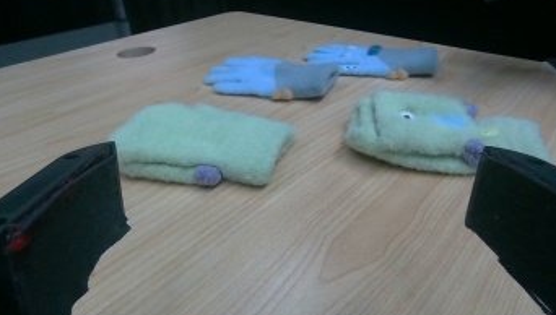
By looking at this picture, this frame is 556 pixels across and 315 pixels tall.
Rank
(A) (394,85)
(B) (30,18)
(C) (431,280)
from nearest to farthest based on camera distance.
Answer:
(C) (431,280), (A) (394,85), (B) (30,18)

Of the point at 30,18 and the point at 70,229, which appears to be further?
the point at 30,18

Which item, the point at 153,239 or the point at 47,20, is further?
the point at 47,20

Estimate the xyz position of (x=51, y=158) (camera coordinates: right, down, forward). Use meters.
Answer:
(-0.161, 0.001, 0.242)

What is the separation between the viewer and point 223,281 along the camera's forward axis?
0.513 feet

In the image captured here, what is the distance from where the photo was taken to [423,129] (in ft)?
0.725

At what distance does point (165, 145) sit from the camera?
0.702ft

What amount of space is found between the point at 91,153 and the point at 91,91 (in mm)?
305

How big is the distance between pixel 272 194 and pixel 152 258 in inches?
2.91

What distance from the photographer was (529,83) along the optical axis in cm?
33.2

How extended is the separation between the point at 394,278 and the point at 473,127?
123 millimetres

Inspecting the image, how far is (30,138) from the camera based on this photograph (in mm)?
264

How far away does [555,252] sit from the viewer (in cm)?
7.0

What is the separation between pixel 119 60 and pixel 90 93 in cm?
10.3

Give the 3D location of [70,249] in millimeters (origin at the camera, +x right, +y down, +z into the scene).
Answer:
(-42, 18, 69)

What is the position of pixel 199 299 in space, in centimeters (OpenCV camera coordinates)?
(-3.3, 6.0, 14.9)

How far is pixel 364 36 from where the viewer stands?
476 millimetres

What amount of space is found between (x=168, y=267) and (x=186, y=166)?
0.215ft

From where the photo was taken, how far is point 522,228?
0.076 metres

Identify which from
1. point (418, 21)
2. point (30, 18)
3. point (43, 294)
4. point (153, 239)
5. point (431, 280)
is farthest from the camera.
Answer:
point (30, 18)

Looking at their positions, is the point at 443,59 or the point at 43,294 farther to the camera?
the point at 443,59

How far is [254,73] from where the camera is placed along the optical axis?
0.340 meters

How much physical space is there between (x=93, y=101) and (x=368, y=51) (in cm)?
28.5
